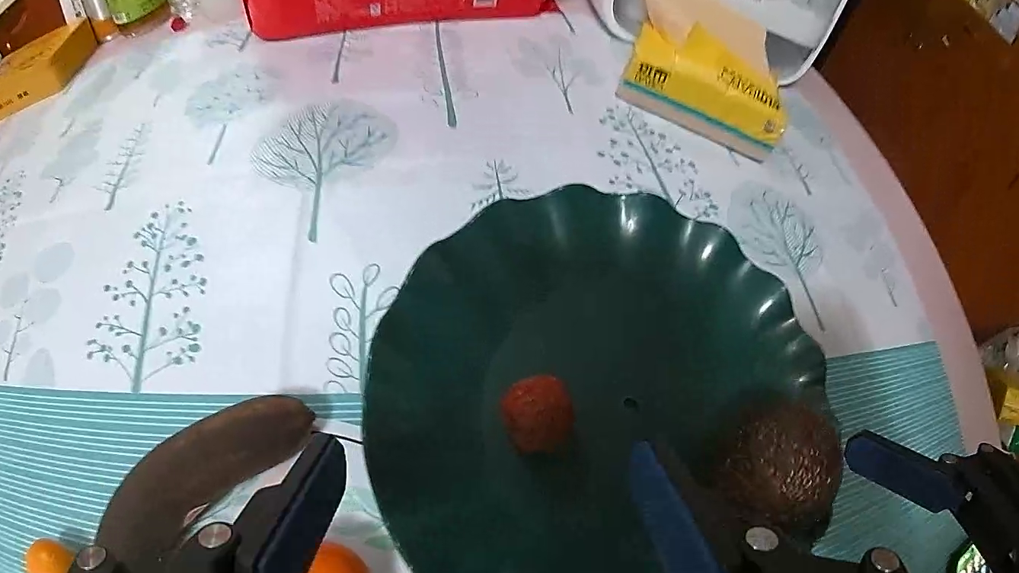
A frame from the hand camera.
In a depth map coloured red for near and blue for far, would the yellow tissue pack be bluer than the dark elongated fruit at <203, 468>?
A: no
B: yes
B
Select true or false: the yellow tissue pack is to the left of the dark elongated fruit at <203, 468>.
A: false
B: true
A
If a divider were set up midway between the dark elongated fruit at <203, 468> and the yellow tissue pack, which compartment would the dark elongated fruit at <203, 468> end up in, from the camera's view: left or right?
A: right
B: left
B
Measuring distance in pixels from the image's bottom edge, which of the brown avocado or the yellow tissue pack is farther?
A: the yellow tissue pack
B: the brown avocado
A
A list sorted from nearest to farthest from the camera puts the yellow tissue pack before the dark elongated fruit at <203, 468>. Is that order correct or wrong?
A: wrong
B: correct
A
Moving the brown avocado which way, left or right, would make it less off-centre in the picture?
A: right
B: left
B
